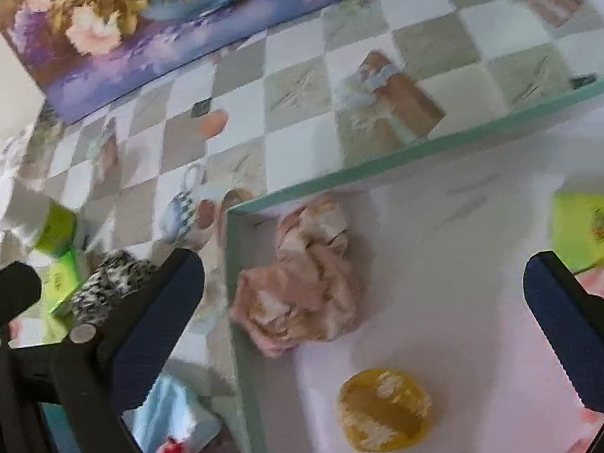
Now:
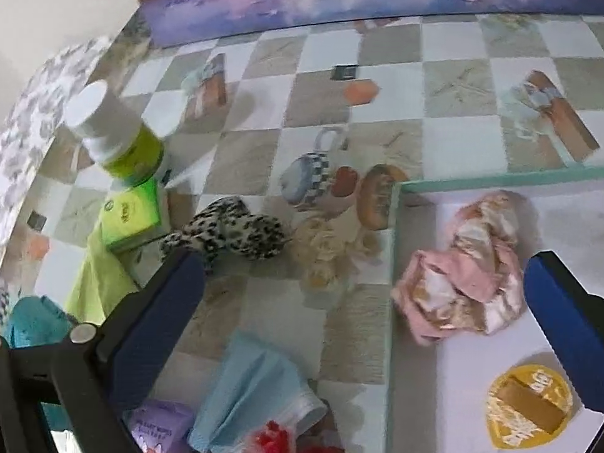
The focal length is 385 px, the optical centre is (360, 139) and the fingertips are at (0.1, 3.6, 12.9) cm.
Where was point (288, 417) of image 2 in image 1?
[183, 432]
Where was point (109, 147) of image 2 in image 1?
[29, 231]
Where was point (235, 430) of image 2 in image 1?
[158, 447]
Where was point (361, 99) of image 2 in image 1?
[214, 130]
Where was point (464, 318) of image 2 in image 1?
[296, 328]
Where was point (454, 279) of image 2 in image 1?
[276, 293]
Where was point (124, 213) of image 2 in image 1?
[57, 282]
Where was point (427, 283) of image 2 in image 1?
[261, 298]
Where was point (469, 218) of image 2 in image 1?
[290, 229]
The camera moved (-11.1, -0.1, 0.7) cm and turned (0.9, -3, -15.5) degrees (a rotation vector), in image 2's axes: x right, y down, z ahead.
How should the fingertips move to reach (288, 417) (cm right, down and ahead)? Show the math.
Match in image 1: (183, 432)
Lens distortion: too large to triangulate
Depth ≈ 17.4 cm
Right of the camera ≈ -4.1 cm
Down from the camera ≈ 15.8 cm
Offset = (right, down, depth) - fingertips = (-4.1, 15.8, 17.4) - (0.1, 3.6, 12.9) = (-4.2, 12.2, 4.5) cm
Would closing now pinch that exact spot? no
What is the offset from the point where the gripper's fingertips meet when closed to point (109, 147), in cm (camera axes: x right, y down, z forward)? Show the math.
Match in image 1: (29, 231)
Lens distortion: too large to triangulate
Depth ≈ 26.6 cm
Right of the camera ≈ -20.4 cm
Down from the camera ≈ 0.7 cm
Offset = (right, down, depth) - fingertips = (-20.4, 0.7, 26.6) - (0.1, 3.6, 12.9) = (-20.5, -2.9, 13.7) cm
Would closing now pinch that exact spot? no
